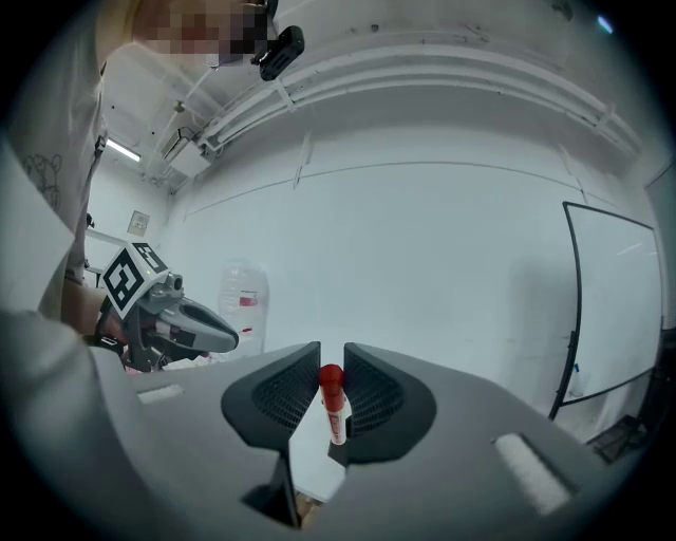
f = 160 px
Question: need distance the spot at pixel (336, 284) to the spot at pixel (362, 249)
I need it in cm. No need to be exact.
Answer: ~25 cm

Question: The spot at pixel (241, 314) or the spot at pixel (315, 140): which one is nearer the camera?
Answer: The spot at pixel (241, 314).

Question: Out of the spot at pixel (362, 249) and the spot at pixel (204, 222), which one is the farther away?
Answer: Looks like the spot at pixel (204, 222).

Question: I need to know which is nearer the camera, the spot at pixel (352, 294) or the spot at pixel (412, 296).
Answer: The spot at pixel (412, 296), it seems.

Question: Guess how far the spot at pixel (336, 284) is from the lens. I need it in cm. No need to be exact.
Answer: 93 cm or so.

